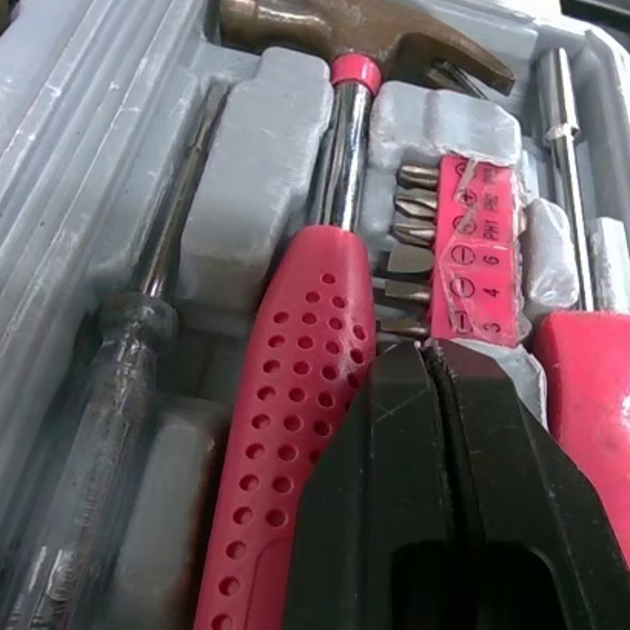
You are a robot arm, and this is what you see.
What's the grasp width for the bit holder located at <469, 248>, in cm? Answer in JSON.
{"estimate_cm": 1.7}

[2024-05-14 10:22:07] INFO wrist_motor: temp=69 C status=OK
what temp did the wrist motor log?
The wrist motor logged 69 C.

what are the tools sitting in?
A grey moulded plastic tool case.

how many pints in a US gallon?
8 pints

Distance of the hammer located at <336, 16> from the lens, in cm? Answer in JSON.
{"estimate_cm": 14.6}

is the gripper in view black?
Yes, the gripper at the bottom of the frame is black.

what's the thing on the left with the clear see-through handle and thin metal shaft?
It looks like a screwdriver.

